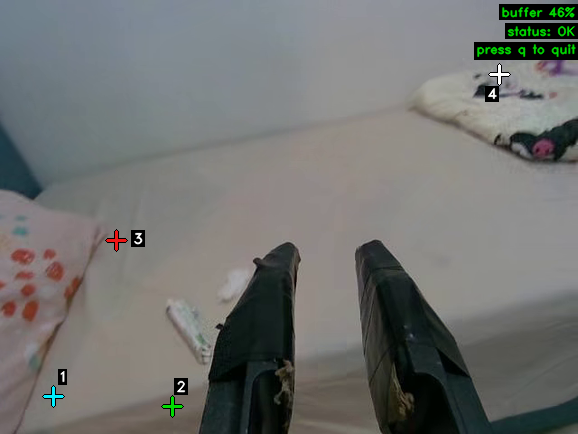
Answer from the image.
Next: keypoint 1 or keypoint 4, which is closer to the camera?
keypoint 1
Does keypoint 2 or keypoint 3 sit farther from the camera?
keypoint 3
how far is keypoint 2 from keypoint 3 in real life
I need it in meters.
0.442
